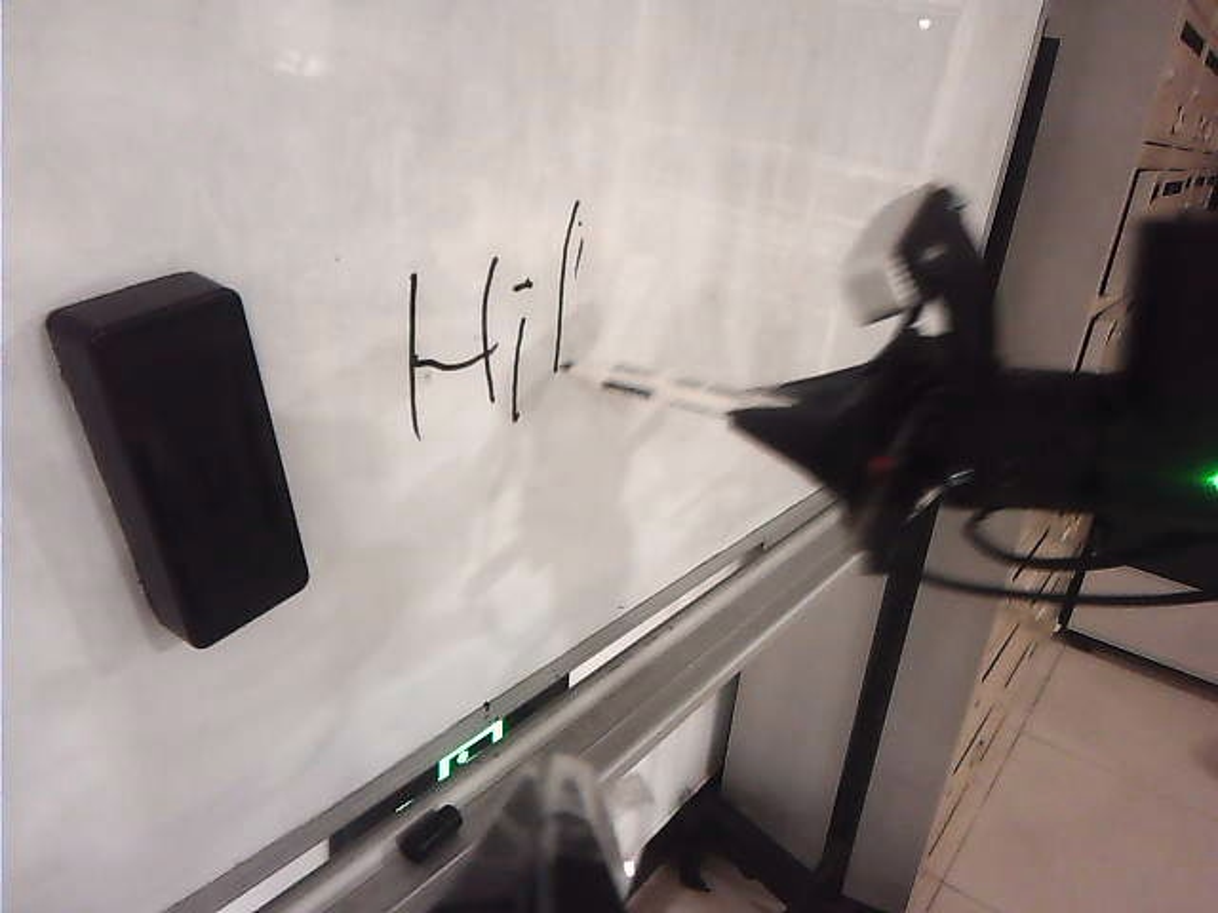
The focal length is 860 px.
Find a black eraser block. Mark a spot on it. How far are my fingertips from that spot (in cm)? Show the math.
Where the fingertips would meet: at (540, 804), depth ≈ 9.5 cm
Black eraser block: at (158, 366), depth ≈ 26.2 cm
Ahead = object depth − fingertip depth = 26.2 − 9.5 = 16.7 cm
Right of the fingertips ≈ -13.2 cm
Down from the fingertips ≈ -6.6 cm
Distance = √(ahead² + right² + down²) = √(16.7² + (-13.2)² + (-6.6)²) = 22.3 cm
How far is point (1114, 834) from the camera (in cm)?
187.5
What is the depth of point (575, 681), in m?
0.593
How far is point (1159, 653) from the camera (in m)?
2.412
